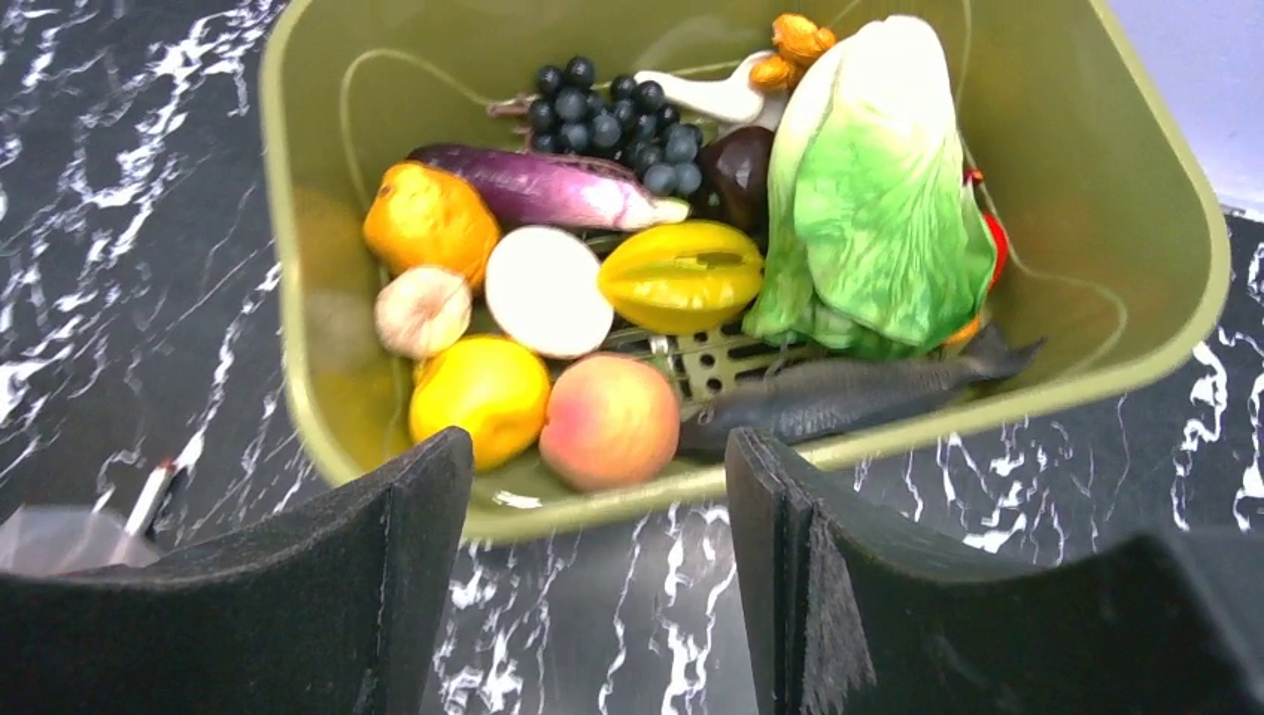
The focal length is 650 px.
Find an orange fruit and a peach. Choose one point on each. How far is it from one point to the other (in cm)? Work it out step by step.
Orange fruit: pixel (433, 227), depth ≈ 32.9 cm
Peach: pixel (611, 420), depth ≈ 30.4 cm
Difference across the image ≈ 13.3 cm
Depth difference = 32.9 − 30.4 = 2.5 cm
Total distance = √(difference across the image² + depth difference²) = √(13.3² + 2.5²) = 13.5 cm
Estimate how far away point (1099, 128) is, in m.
0.305
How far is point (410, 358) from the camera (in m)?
0.330
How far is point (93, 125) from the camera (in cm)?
45.3
